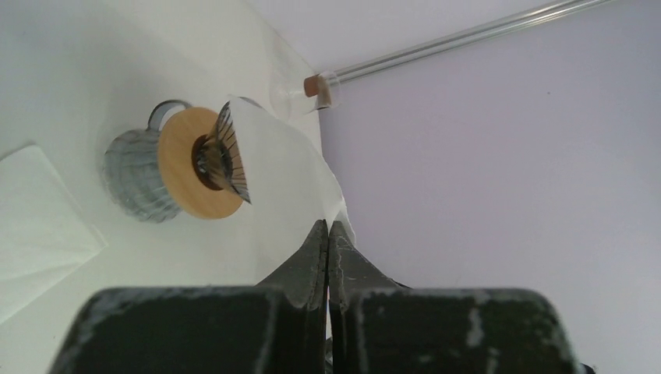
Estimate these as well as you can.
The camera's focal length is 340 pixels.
How far do I shift left or right to line up with the dripper near (187, 164)? A rough figure will do. Reply in plain English. Should be 5 inches left.
If we only count the gripper's forward direction, how far is the dripper near (187, 164) from the fingertips? A rough figure will do. Reply in plain English. It's 6 inches.
